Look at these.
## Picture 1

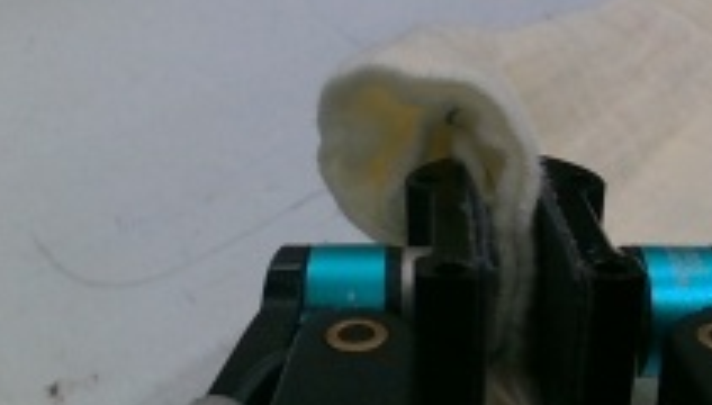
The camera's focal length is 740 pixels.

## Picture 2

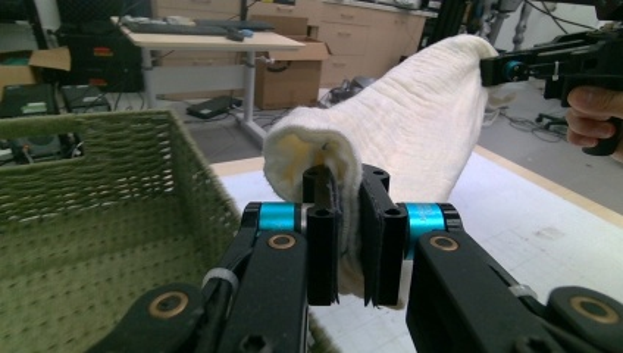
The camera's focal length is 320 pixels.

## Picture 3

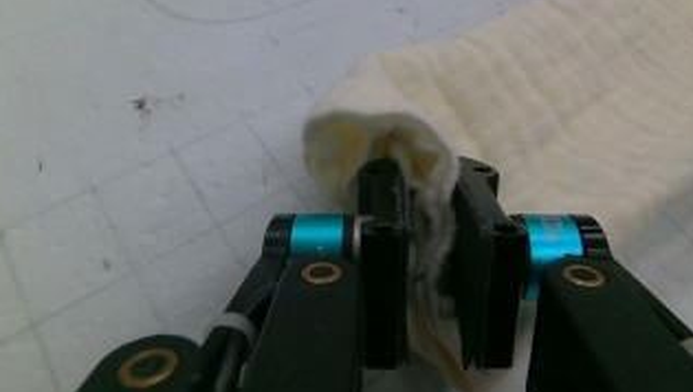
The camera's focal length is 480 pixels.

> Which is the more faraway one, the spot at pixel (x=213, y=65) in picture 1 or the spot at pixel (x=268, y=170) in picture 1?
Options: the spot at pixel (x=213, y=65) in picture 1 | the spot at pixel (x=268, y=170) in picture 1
the spot at pixel (x=213, y=65) in picture 1
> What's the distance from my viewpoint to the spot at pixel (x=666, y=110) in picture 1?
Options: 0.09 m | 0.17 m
0.17 m
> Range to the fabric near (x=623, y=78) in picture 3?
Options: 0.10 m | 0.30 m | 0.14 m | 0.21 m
0.14 m
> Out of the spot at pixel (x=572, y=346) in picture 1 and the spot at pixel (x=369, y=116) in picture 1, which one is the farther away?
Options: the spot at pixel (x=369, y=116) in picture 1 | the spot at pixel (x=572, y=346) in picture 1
the spot at pixel (x=369, y=116) in picture 1
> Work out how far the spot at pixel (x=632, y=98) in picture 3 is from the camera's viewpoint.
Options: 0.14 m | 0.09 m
0.14 m
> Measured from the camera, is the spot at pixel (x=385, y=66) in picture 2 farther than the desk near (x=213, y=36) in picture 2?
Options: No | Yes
Yes
